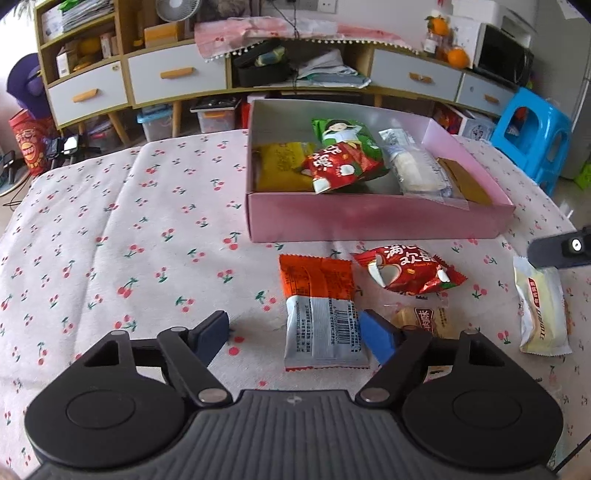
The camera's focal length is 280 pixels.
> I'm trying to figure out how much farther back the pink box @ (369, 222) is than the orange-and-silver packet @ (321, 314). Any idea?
About 45 millimeters
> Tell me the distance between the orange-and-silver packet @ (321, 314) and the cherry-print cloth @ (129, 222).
About 182 millimeters
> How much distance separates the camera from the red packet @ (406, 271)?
About 159 millimeters
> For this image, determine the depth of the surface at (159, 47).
About 657 millimeters
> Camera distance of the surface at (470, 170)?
About 258 millimeters
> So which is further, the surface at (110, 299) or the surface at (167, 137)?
The surface at (167, 137)
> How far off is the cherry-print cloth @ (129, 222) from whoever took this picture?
About 211 millimeters
